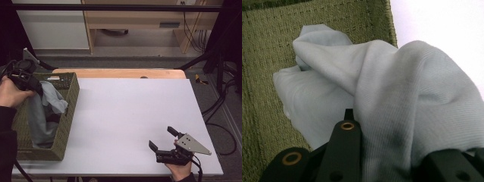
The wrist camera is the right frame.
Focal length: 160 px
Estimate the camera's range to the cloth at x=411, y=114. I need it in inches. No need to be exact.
3 inches
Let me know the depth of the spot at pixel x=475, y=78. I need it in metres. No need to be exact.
0.34 metres
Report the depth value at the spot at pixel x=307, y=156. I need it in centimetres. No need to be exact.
6 centimetres
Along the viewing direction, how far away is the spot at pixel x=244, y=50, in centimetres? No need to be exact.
29 centimetres
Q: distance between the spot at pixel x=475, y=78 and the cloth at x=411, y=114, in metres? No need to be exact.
0.34 metres
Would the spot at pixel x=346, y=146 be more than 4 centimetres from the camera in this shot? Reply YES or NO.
YES
